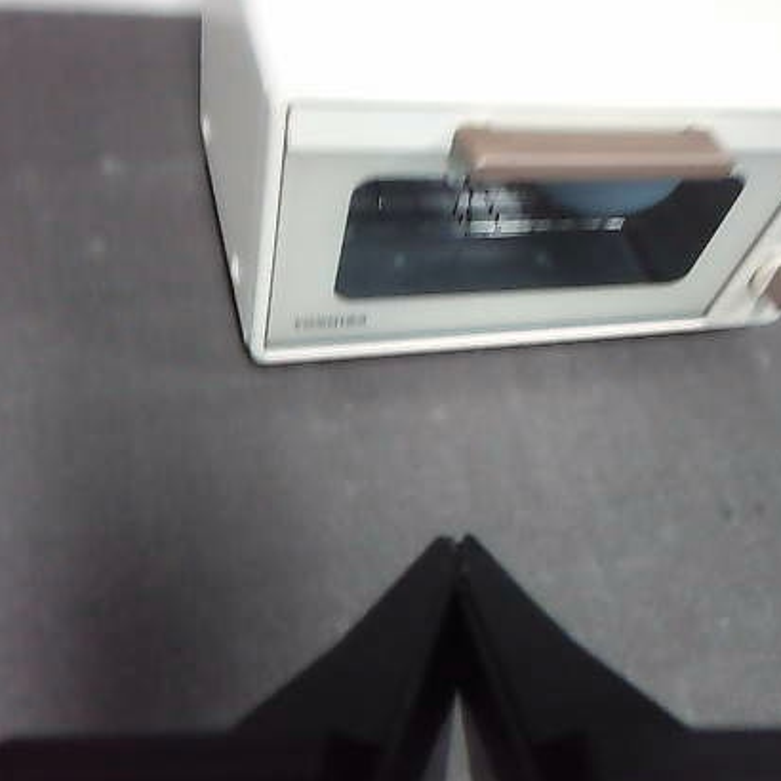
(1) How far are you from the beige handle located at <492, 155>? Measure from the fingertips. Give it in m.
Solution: 0.274
